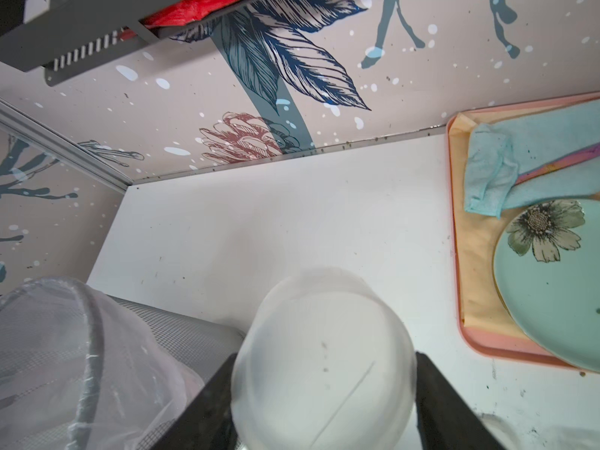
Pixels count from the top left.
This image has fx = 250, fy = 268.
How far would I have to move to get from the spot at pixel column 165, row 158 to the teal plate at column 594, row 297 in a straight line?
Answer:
Around 888 millimetres, point to point.
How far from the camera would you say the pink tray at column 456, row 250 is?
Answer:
Its depth is about 353 millimetres.
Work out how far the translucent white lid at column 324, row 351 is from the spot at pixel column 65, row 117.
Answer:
~835 millimetres
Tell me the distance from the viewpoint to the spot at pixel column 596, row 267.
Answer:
It's about 275 millimetres away.
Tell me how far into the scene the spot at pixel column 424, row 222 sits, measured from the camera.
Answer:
I'd say 401 millimetres.
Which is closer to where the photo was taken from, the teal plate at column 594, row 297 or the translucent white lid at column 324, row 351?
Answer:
The translucent white lid is the nearer one.
